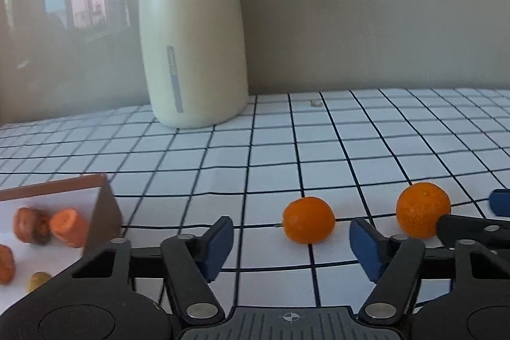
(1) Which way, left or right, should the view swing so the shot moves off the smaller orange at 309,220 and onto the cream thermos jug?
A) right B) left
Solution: B
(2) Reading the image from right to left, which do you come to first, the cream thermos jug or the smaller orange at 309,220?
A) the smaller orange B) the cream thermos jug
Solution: A
